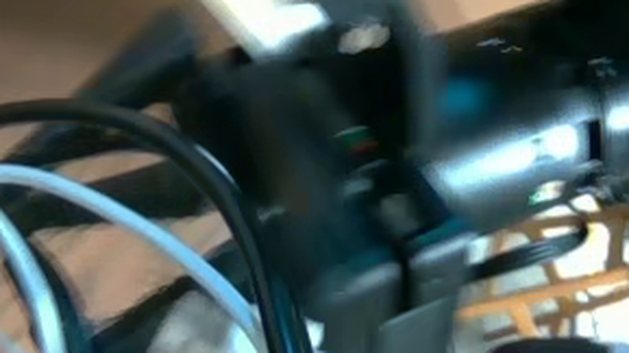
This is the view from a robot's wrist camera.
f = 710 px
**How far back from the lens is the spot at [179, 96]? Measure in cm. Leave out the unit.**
18.7

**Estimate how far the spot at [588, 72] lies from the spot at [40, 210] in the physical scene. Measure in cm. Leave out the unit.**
15.0

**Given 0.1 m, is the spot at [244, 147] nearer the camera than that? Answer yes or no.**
No.

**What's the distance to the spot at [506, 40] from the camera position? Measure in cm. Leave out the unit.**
18.2

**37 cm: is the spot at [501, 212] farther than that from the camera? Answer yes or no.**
No.

